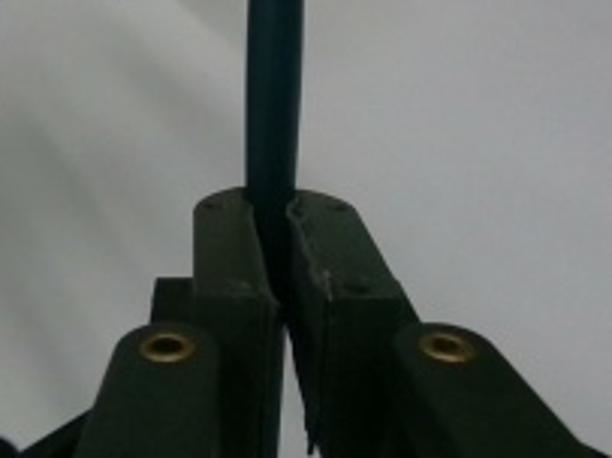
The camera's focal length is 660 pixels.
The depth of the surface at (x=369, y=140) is 9.3 in.
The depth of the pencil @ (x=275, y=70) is 3.1 in.
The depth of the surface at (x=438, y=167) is 9.0 in.
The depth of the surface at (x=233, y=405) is 3.0 in.
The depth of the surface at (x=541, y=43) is 10.6 in.
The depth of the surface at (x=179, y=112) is 9.7 in.
